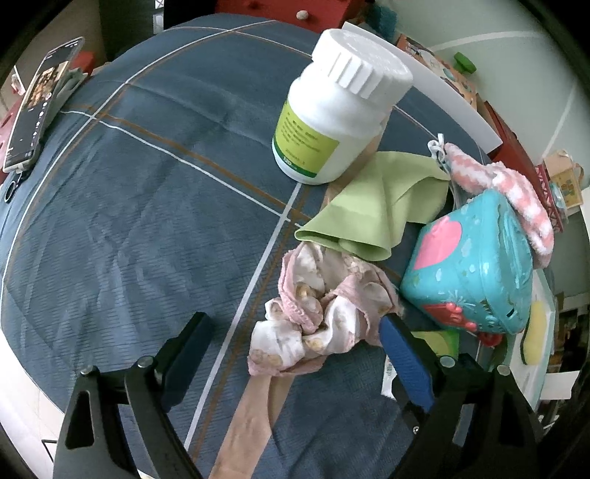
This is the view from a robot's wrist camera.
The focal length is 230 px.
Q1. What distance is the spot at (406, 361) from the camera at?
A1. 0.079 m

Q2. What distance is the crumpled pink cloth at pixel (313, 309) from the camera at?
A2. 0.109 m

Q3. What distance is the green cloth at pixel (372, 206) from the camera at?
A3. 0.144 m

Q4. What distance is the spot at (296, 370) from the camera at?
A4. 0.110 m

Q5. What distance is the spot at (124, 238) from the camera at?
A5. 0.113 m

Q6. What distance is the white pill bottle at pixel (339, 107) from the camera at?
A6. 0.090 m

